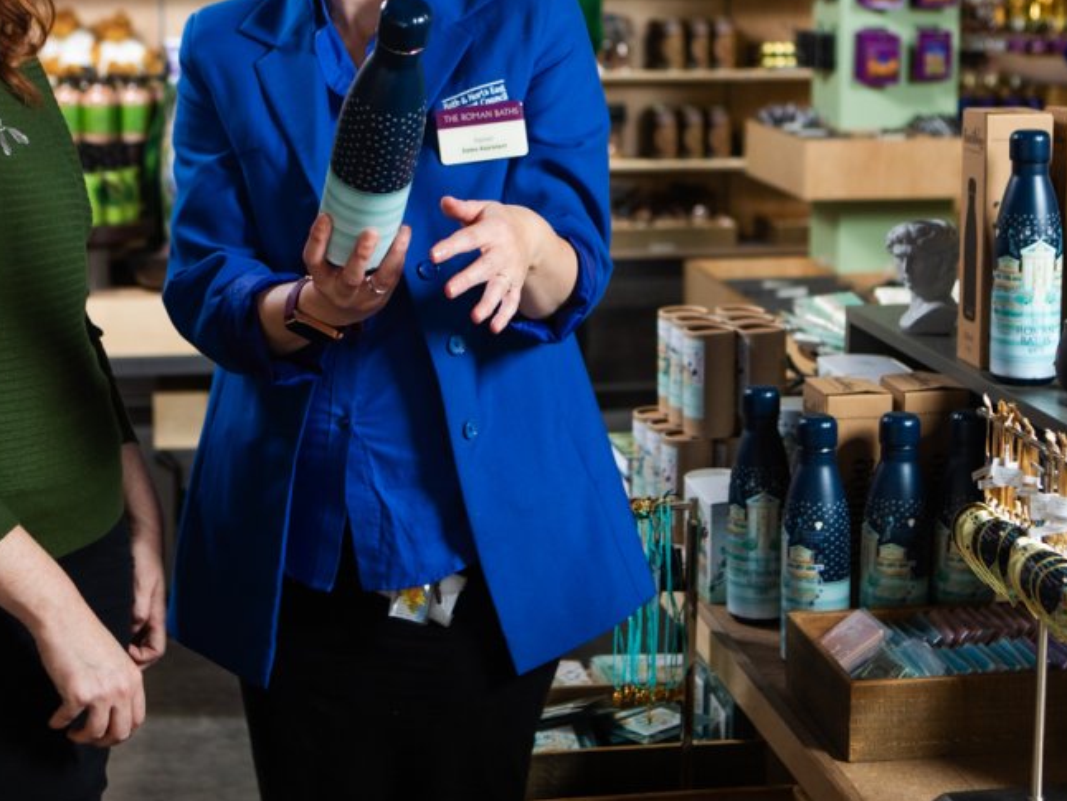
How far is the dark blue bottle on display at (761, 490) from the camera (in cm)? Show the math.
Opposite edges: (766, 385), (748, 623)
Actual span ≈ 32.9 cm
Span in pixels = √((766 − 748)² + (623 − 385)²) = 239 px
Focal length ≈ 1790 px
Depth = focal length × actual span ÷ span in pixels = 1790 × 32.9 ÷ 239 = 246.4 cm
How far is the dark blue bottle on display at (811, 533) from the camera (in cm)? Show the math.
Opposite edges: (820, 414), (816, 611)
Actual span ≈ 25.4 cm
Span in pixels = √((820 − 816)² + (611 − 414)²) = 197 px
Depth = focal length × actual span ÷ span in pixels = 1790 × 25.4 ÷ 197 = 230.8 cm
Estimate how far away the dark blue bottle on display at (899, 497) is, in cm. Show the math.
Opposite edges: (896, 411), (894, 607)
Actual span ≈ 24.9 cm
Span in pixels = √((896 − 894)² + (607 − 411)²) = 196 px
Depth = focal length × actual span ÷ span in pixels = 1790 × 24.9 ÷ 196 = 227.4 cm
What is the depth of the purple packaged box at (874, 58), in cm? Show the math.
Opposite edges: (877, 27), (877, 89)
Actual span ≈ 23.3 cm
Span in pixels = 89 − 27 = 62 px
Depth = focal length × actual span ÷ span in pixels = 1790 × 23.3 ÷ 62 = 672.7 cm
